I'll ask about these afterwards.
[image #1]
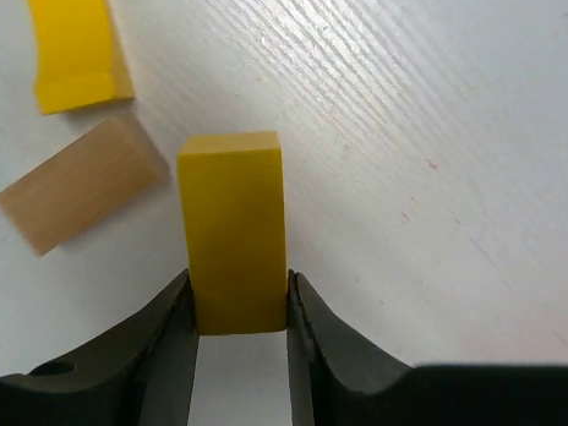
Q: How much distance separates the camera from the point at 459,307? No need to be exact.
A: 20 cm
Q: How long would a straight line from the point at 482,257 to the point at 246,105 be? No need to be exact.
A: 11 cm
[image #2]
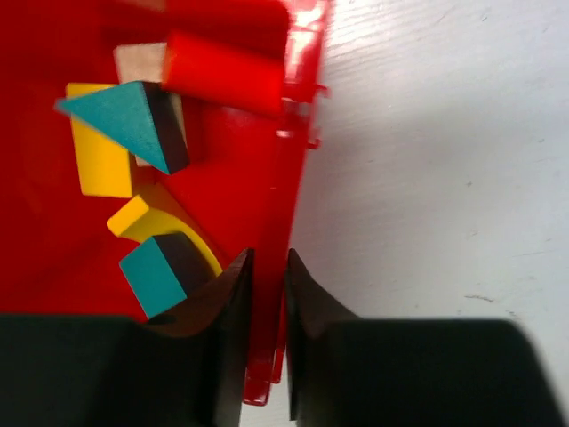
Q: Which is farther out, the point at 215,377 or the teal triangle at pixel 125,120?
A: the teal triangle at pixel 125,120
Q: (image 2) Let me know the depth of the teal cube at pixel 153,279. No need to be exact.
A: 17 cm
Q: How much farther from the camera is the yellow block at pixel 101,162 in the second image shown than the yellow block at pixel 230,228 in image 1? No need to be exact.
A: 3 cm
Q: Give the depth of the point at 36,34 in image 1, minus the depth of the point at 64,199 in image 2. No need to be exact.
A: -3 cm
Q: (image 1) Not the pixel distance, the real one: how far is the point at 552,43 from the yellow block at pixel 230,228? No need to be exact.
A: 14 cm
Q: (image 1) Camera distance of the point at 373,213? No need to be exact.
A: 19 cm
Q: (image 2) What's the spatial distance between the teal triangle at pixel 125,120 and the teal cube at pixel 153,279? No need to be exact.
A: 7 cm
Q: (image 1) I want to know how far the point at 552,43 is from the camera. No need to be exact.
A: 17 cm
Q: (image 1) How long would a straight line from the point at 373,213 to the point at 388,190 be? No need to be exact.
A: 1 cm
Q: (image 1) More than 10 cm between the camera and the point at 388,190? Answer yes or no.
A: yes
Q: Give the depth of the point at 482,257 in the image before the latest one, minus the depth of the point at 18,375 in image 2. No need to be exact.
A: 16 cm
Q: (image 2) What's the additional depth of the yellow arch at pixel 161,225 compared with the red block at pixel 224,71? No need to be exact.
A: 4 cm
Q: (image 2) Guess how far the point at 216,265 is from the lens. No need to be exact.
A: 19 cm
